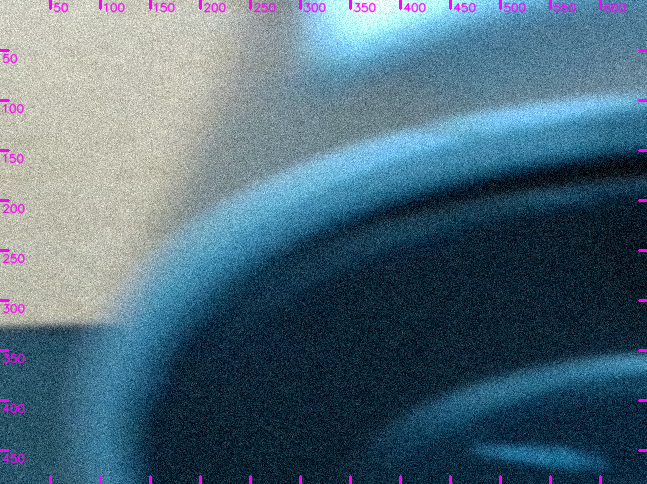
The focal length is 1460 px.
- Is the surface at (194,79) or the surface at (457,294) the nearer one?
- the surface at (457,294)
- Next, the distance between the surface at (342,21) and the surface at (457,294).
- around 21 mm
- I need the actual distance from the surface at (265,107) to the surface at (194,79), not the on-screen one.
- around 429 mm
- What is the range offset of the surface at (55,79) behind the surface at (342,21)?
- around 446 mm
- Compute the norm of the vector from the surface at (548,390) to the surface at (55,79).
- around 460 mm
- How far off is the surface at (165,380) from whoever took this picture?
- around 124 mm
